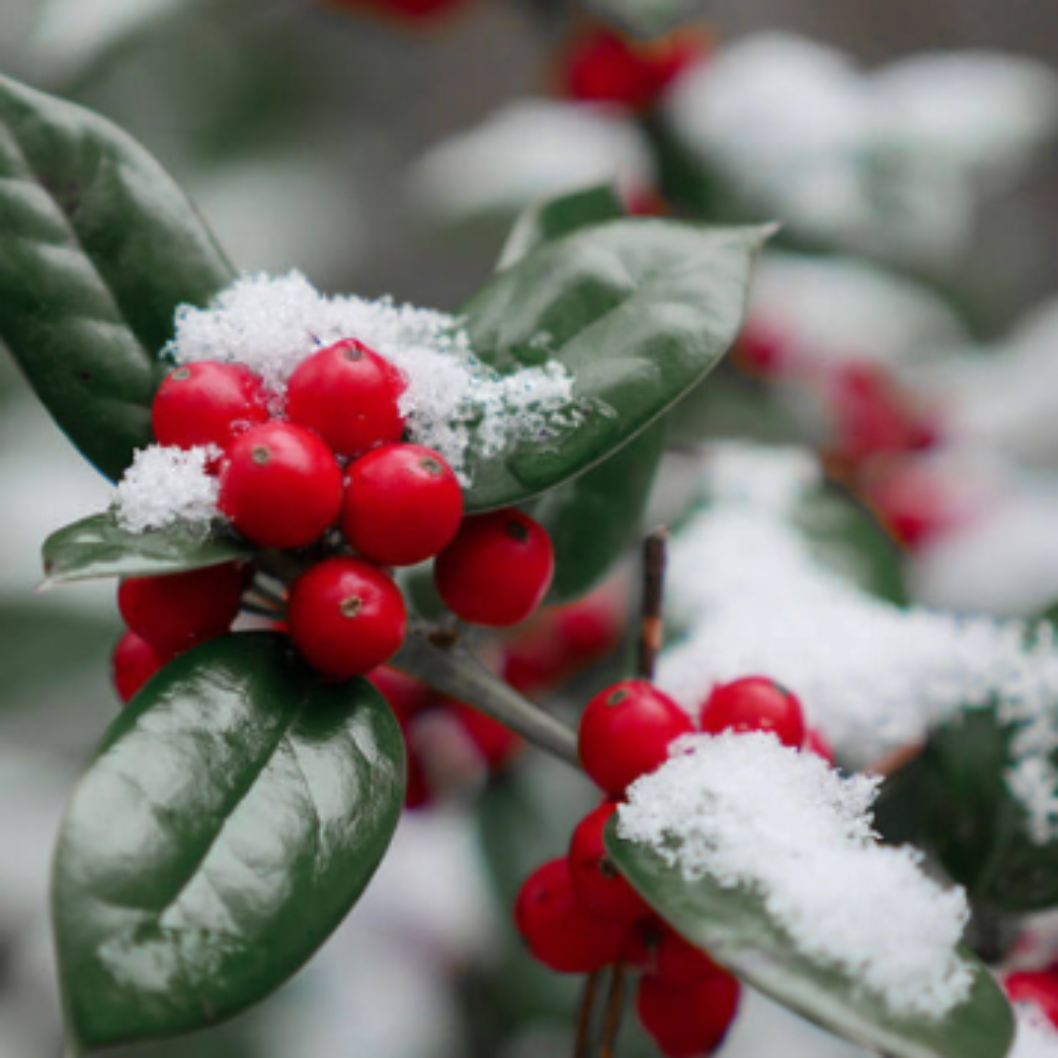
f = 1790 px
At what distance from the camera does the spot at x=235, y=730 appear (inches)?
4.6

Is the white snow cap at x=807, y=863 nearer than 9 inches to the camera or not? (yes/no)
Yes.

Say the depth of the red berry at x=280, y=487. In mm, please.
117

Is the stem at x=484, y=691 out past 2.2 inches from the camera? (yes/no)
Yes.

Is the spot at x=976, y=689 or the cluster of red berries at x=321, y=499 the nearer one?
cluster of red berries at x=321, y=499

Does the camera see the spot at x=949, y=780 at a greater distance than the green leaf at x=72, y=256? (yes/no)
Yes.

